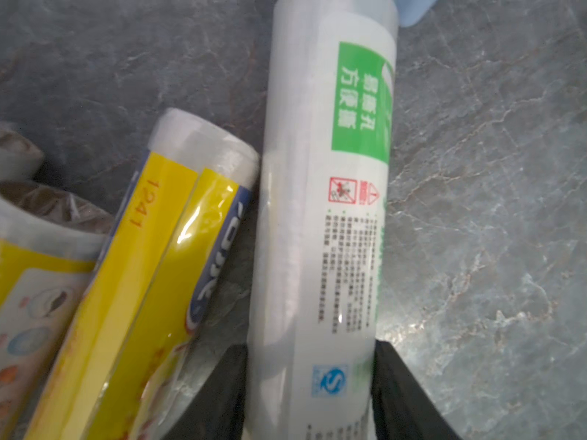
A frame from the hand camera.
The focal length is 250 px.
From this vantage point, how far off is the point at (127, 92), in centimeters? ~11.2 cm
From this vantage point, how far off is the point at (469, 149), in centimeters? ~12.6 cm
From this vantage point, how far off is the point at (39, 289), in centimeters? ~8.1 cm
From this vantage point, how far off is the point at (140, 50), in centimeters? ~11.2 cm
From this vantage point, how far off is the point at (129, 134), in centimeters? ~11.3 cm
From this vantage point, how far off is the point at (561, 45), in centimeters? ~12.9 cm
